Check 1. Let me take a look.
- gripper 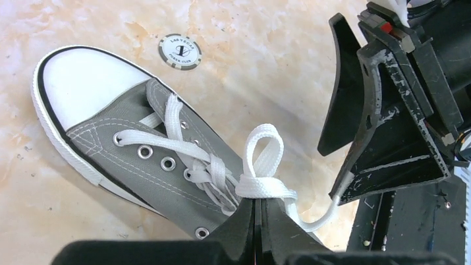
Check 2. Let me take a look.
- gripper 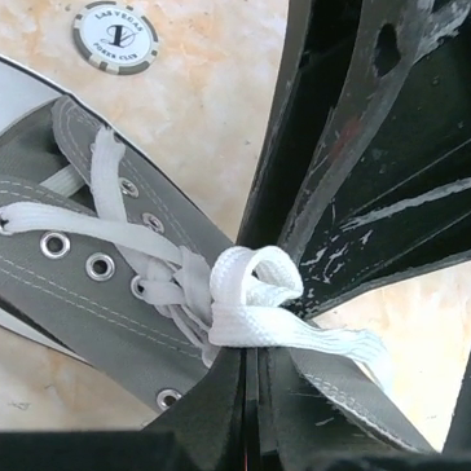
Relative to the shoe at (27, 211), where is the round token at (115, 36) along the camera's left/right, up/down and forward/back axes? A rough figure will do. Right 0 centimetres, then up 9 centimetres, then forward 9 centimetres.
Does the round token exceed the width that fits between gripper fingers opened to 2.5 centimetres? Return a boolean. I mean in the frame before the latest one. True
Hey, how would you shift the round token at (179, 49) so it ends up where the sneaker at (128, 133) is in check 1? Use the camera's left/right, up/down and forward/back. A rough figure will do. Left 0 centimetres, then down 9 centimetres, then back 10 centimetres.
